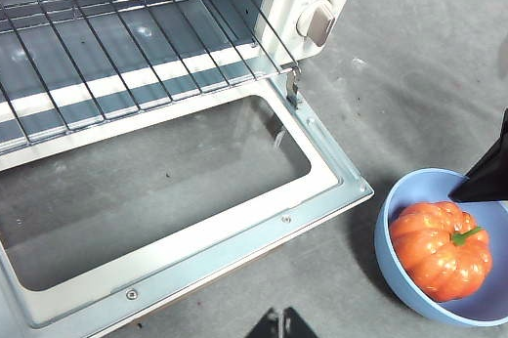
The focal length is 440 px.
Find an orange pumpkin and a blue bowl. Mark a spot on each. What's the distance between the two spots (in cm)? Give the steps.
Orange pumpkin: at (441, 244), depth: about 34.3 cm
Blue bowl: at (501, 298), depth: about 35.7 cm
Offset in the image plane: about 6.9 cm
Depth offset = 35.7 - 34.3 = 1.4 cm
Distance = sqrt(offset in the image plane^2 + depth offset^2) = sqrt(6.9^2 + 1.4^2) = 7.0 cm
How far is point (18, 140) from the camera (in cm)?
30.8
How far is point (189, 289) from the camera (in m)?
0.284
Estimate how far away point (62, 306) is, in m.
0.258
